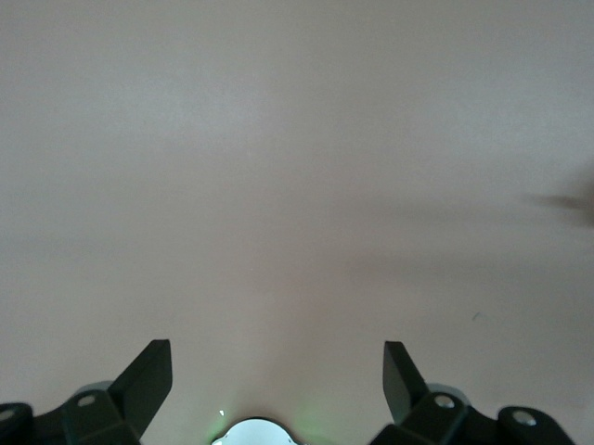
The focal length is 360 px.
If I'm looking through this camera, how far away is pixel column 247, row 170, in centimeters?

Depth: 61.0 cm.

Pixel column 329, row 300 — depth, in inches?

It's roughly 25.7 in from the lens.

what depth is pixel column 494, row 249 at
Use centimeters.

Looks like 62.3 cm.

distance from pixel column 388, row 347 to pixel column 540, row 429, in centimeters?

Roughly 5.8 cm in a straight line.

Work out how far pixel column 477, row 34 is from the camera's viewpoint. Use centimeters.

About 55.3 cm.

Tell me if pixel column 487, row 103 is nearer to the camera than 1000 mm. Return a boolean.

true

